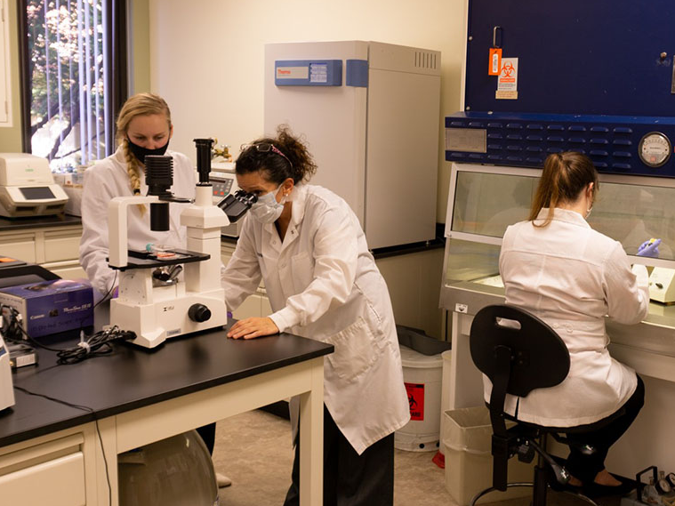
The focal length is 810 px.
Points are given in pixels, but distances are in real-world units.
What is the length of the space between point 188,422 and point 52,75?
11.6 ft

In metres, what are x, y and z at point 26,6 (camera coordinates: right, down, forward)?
(-1.78, -1.41, 4.57)

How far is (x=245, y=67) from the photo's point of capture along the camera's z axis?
4.62 meters

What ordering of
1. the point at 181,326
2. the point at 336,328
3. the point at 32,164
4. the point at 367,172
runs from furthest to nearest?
the point at 32,164 → the point at 367,172 → the point at 336,328 → the point at 181,326

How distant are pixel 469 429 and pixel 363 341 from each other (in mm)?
651

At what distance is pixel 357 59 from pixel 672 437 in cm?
190

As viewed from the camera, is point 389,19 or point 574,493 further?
point 389,19

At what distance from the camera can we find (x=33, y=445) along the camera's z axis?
5.01 feet

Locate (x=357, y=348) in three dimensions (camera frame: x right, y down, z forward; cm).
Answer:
(6, 30, 251)

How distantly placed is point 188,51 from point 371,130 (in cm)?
191

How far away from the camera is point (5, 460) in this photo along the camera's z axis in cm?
148

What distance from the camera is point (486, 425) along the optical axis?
2.96m

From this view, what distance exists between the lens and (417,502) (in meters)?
2.98

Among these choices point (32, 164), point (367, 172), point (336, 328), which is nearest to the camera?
point (336, 328)

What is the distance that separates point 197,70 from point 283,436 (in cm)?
240

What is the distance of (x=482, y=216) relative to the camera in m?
3.14

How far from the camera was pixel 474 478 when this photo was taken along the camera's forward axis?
9.66 feet

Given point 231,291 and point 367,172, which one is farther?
point 367,172

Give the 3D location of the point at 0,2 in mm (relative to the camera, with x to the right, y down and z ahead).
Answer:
(-1770, -1317, 4187)

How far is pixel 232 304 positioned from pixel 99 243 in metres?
0.53

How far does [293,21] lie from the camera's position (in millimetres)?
4374

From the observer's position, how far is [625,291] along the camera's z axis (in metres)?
2.39

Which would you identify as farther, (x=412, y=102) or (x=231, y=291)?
(x=412, y=102)
